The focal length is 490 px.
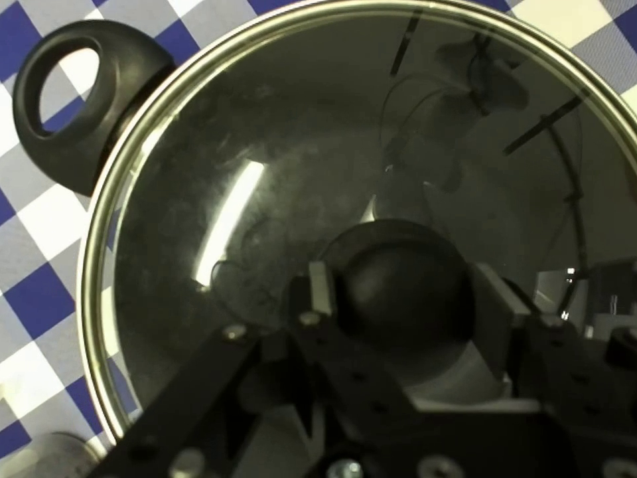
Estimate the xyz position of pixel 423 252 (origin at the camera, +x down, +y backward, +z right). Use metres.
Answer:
(0.005, -0.168, 0.036)

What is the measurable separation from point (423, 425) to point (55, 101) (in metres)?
0.343

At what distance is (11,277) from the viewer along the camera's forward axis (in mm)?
341

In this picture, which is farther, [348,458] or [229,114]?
[229,114]

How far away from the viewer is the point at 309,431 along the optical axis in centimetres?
11.6

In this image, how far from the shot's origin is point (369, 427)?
0.276ft

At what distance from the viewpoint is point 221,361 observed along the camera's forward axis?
0.106 m

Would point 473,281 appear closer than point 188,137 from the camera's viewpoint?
Yes

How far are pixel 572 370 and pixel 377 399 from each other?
0.140 feet

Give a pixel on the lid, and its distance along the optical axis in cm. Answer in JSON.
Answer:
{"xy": [280, 125], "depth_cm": 23.1}

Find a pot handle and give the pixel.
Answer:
(141,72)

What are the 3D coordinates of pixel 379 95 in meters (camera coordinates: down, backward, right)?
(-0.068, -0.232, 0.029)

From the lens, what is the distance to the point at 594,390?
95 mm

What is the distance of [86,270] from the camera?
0.214 m

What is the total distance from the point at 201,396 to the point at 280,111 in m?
0.163

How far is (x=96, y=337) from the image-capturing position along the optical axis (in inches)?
8.27

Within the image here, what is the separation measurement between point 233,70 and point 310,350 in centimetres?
16.0

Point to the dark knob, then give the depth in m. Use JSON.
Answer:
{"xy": [400, 279], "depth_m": 0.162}

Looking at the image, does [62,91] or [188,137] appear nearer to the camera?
[188,137]

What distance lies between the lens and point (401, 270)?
0.163 metres
